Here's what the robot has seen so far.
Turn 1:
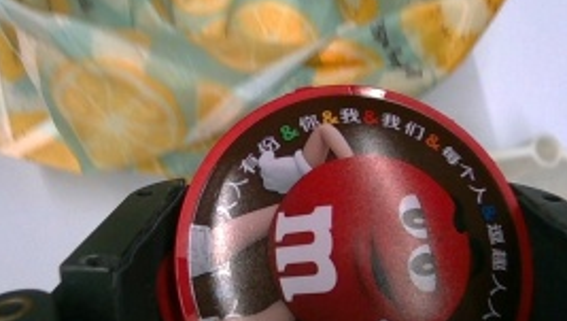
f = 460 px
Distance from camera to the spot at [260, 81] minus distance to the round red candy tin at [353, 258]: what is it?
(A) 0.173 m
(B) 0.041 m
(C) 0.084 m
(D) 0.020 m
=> (C) 0.084 m
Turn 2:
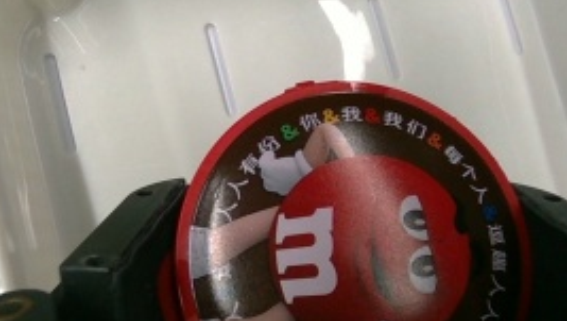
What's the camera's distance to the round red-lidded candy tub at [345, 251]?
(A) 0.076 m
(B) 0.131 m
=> (A) 0.076 m
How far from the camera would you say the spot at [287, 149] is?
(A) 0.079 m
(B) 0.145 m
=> (A) 0.079 m
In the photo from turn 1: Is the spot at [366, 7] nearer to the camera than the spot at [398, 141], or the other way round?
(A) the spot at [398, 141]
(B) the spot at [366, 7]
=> (A) the spot at [398, 141]
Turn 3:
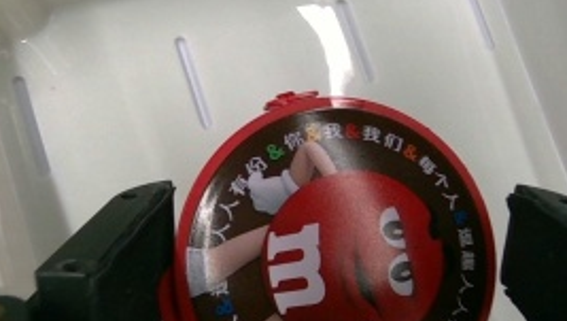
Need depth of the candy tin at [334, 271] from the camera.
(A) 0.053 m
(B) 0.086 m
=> (B) 0.086 m
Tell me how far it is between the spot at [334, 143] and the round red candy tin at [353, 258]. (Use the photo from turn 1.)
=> 0.020 m
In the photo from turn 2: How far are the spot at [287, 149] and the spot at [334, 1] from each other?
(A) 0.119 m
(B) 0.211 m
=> (A) 0.119 m
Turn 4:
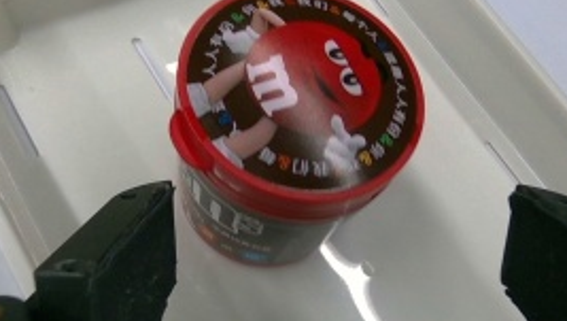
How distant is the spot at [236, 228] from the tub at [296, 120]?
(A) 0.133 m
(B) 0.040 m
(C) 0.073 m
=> (B) 0.040 m
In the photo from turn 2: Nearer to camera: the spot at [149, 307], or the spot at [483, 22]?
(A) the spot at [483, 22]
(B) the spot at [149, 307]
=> (B) the spot at [149, 307]
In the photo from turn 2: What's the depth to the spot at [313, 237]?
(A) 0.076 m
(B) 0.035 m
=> (A) 0.076 m
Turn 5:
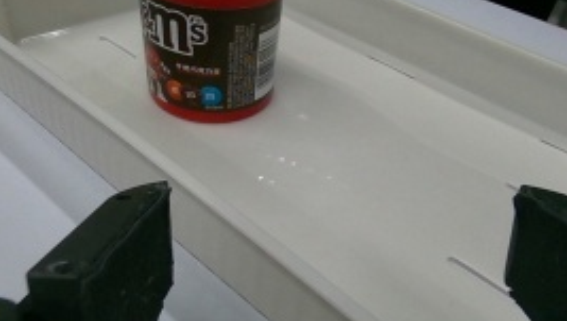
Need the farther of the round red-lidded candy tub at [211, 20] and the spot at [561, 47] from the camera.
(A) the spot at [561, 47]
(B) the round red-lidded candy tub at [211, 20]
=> (A) the spot at [561, 47]
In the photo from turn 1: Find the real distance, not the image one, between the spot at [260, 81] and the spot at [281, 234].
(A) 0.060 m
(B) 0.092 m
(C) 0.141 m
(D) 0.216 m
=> (B) 0.092 m
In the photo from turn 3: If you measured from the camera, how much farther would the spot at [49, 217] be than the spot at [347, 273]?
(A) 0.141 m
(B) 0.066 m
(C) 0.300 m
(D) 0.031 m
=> (B) 0.066 m
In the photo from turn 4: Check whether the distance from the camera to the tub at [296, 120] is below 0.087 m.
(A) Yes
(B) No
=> (B) No
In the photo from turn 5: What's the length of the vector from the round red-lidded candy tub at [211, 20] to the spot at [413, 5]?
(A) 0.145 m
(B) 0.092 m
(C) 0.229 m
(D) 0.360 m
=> (A) 0.145 m
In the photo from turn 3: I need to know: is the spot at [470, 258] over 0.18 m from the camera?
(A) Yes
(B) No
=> (B) No
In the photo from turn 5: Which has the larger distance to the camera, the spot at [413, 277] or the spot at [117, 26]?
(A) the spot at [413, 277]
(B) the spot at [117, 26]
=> (B) the spot at [117, 26]
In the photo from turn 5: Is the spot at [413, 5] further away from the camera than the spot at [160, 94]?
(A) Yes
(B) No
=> (A) Yes
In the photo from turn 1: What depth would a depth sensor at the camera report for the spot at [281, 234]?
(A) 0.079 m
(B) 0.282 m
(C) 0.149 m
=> (A) 0.079 m
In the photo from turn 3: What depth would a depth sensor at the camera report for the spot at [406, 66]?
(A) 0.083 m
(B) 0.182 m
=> (B) 0.182 m
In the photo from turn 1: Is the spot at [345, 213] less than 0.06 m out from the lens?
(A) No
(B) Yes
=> (A) No
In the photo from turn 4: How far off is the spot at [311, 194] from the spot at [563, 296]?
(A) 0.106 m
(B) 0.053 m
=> (B) 0.053 m
